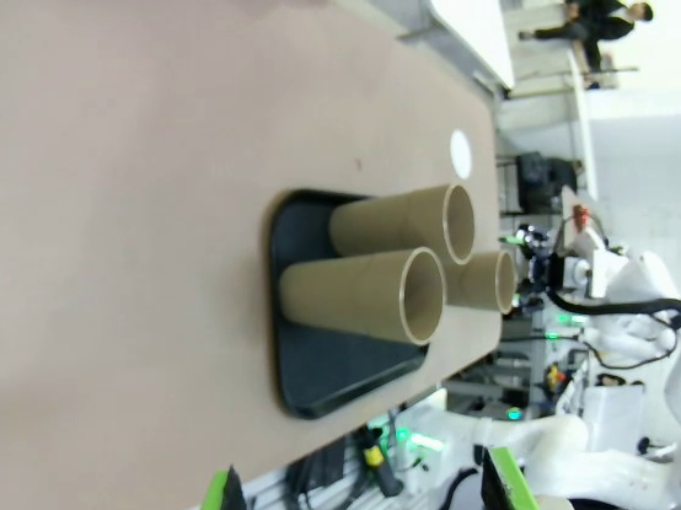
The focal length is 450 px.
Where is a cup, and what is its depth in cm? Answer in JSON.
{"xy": [386, 295], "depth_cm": 37.1}
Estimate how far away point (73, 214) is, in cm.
30.0
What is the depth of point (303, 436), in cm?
50.9
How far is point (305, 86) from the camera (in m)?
0.496
